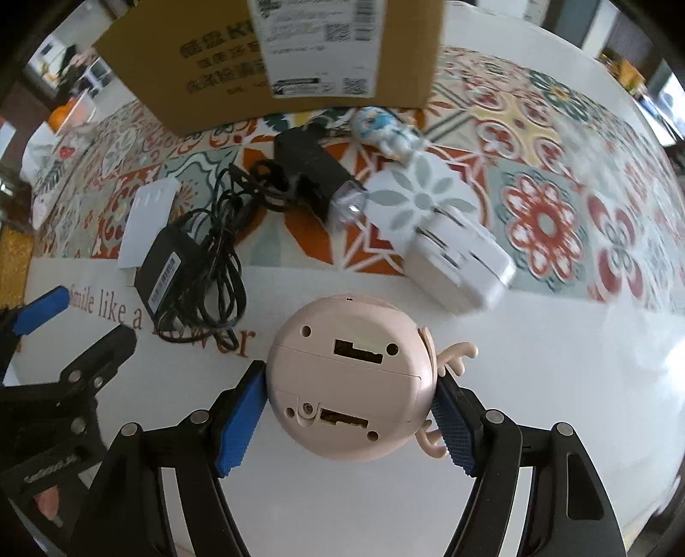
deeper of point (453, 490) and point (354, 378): point (453, 490)
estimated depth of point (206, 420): 3 inches
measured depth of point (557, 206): 5 inches
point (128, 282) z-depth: 7 inches
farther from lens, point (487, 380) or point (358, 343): point (487, 380)
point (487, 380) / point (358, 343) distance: 3 inches
